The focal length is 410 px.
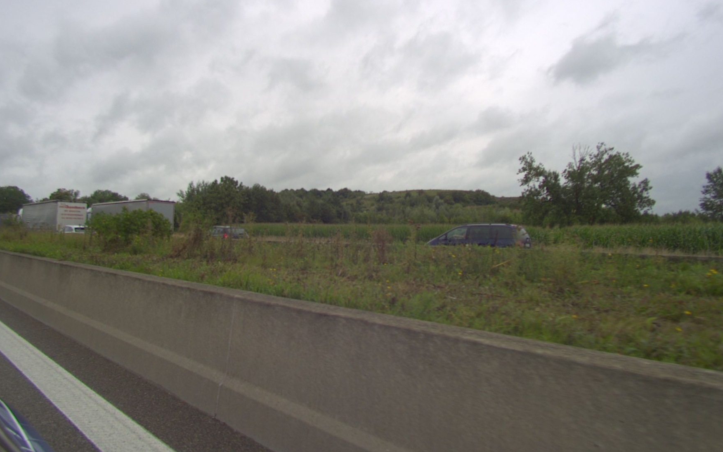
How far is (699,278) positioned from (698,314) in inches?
48.8

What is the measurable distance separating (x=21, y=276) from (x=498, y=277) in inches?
324

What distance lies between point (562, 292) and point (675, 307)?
30.5 inches

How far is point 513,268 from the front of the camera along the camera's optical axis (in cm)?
450

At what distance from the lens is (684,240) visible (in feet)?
93.4

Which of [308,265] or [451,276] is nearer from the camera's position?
[451,276]

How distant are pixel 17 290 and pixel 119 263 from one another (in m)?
2.61

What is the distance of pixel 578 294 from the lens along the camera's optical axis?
3.46m

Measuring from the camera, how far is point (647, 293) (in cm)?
356

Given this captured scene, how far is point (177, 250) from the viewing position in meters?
7.43

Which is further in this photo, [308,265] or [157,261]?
[157,261]

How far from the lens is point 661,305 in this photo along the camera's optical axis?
9.69ft

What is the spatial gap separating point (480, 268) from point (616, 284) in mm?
1471

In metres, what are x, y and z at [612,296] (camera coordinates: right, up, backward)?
(1.99, -0.55, -3.37)

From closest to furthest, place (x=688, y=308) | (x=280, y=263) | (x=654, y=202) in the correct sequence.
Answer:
(x=688, y=308), (x=280, y=263), (x=654, y=202)

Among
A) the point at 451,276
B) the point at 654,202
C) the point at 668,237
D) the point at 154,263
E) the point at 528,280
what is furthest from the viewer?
the point at 654,202

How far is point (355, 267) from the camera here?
5.30m

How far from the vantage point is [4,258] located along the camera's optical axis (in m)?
8.46

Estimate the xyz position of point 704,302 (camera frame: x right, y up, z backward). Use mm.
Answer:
(2399, -520, -3015)

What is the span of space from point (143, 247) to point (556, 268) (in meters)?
7.56

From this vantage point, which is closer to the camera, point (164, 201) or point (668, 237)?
point (668, 237)

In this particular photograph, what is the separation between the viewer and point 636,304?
3.11 meters

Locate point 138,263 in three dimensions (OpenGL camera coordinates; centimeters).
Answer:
(-353, -58, -636)
